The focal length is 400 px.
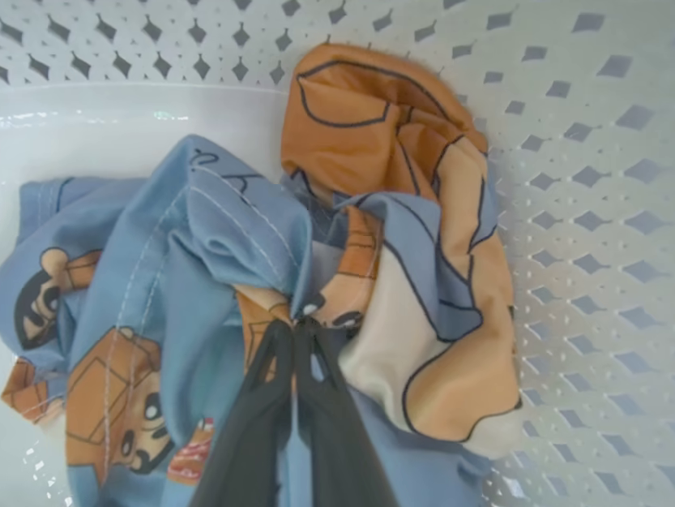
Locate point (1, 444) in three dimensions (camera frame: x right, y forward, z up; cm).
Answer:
(-13.2, 14.3, -7.5)

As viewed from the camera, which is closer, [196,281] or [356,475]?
[356,475]

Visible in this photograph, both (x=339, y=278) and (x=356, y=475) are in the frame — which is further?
(x=339, y=278)

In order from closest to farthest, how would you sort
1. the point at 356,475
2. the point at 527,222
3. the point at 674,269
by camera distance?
the point at 356,475 → the point at 674,269 → the point at 527,222

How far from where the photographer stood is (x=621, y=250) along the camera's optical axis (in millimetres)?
109

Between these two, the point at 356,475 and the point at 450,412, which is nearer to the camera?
the point at 356,475

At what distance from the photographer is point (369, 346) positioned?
0.341 ft

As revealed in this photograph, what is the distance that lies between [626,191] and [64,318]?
165 millimetres

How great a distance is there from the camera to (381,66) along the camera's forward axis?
117 mm

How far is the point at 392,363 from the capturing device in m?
0.109

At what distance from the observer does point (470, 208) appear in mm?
122

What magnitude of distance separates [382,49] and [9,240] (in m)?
0.139

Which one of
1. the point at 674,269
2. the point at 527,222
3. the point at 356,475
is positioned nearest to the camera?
the point at 356,475

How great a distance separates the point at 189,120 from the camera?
134 millimetres

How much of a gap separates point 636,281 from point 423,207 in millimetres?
57

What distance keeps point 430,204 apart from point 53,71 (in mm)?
115

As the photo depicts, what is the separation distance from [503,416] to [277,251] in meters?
0.085

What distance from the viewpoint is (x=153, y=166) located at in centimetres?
13.7

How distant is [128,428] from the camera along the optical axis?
0.120 meters

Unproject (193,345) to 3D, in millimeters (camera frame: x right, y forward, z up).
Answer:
(-39, 105, -25)

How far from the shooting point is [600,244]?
115 mm

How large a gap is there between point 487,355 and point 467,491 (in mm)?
51

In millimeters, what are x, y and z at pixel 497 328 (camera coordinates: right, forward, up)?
(45, 118, -22)
